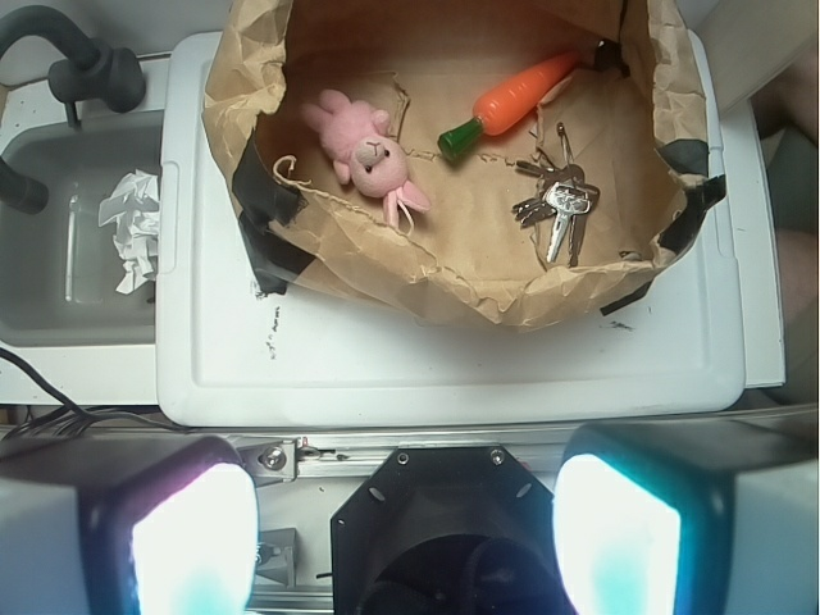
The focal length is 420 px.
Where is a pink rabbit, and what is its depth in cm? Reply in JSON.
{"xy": [351, 128], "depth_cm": 26.4}
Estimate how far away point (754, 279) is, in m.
0.288
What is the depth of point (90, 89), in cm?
29.3
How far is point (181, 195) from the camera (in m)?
0.301
